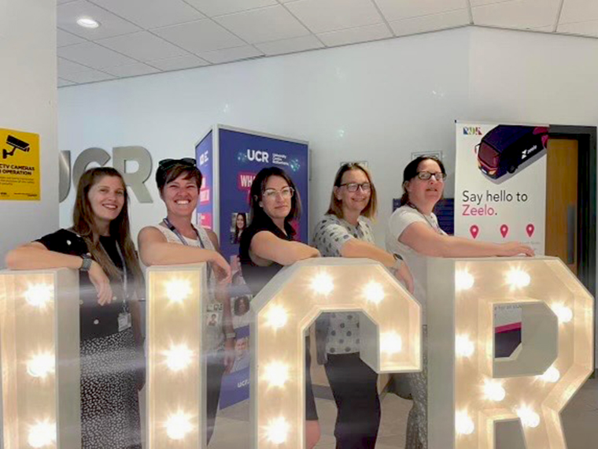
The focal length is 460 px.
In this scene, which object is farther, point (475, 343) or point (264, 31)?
point (264, 31)

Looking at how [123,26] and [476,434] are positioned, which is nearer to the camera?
[476,434]

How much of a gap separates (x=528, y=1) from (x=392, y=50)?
3.86ft

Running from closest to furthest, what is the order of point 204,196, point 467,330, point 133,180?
1. point 467,330
2. point 204,196
3. point 133,180

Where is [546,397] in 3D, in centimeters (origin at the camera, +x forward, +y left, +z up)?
(130, -70, -49)

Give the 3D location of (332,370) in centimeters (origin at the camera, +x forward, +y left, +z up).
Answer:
(186, -13, -58)

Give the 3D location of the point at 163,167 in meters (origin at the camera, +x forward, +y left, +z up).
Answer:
(1.83, 0.54, 0.23)

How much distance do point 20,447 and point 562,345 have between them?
4.96 ft

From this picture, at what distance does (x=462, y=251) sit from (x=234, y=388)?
2.57 m

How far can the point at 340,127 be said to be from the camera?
4414mm

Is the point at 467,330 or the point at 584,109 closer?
the point at 467,330

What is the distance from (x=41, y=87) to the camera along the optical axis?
208 centimetres

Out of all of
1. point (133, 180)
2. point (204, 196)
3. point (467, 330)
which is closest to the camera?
point (467, 330)

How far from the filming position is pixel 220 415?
3318 mm

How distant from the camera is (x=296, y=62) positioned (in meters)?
4.54

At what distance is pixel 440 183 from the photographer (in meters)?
1.97

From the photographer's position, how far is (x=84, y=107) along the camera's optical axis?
5.45m

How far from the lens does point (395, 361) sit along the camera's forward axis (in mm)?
1273

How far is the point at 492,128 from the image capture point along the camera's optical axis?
3715 millimetres

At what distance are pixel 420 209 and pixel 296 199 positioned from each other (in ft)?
1.74

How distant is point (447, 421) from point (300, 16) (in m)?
3.25

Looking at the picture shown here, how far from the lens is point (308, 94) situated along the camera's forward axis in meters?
4.53

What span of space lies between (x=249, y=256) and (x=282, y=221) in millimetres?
201
